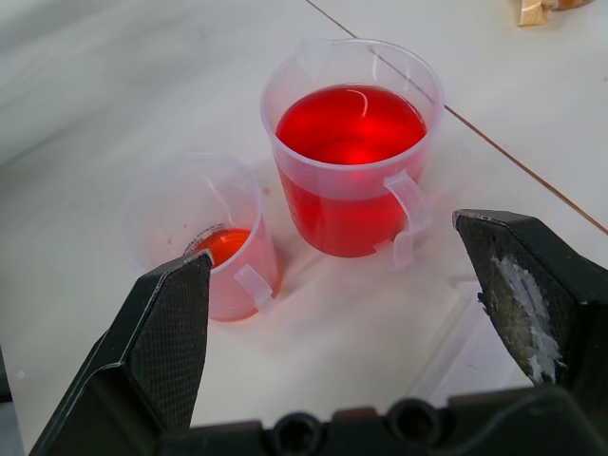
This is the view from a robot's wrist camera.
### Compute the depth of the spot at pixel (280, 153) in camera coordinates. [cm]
~18.2 cm

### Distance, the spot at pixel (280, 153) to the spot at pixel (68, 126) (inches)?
~9.9 in

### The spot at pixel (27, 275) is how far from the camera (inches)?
~10.3 in

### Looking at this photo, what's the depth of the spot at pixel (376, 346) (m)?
~0.214 m

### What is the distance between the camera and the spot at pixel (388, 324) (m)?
~0.220 m

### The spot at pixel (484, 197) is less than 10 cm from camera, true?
no

